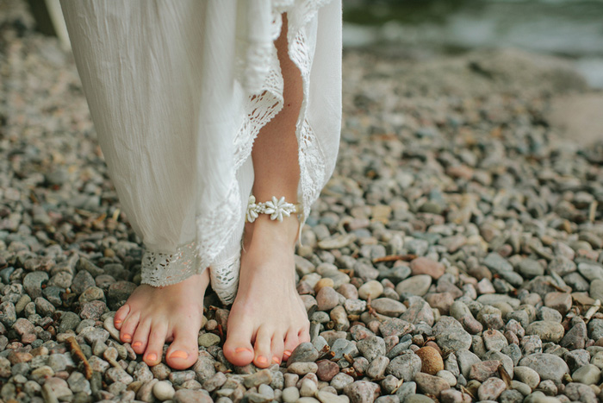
(1) The point at (322, 136): less than 1m from camera? Return a boolean.
Solution: True
(2) What is the true 3D distance from the point at (178, 308) to the rock at pixel (546, 366)?
Solution: 0.41m.
(3) how far away is the point at (522, 279) from the camera in this shot
Solution: 0.87m.
